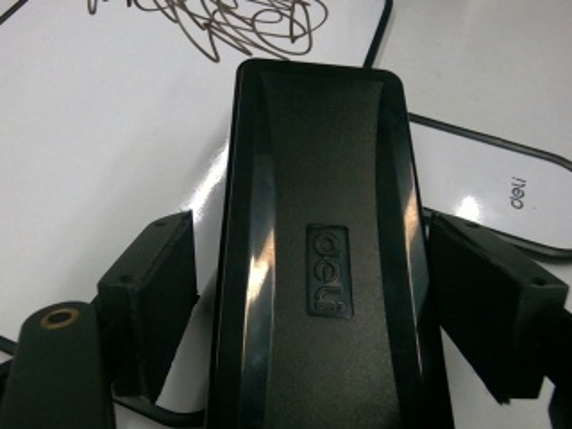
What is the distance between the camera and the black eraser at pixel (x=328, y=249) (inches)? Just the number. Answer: 4
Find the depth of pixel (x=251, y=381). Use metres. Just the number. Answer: 0.08
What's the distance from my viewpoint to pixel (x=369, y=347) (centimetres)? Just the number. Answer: 8
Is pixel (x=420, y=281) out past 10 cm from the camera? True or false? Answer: False.
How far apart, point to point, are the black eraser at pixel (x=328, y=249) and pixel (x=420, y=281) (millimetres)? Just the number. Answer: 21
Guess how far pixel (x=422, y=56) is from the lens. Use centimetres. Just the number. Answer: 17
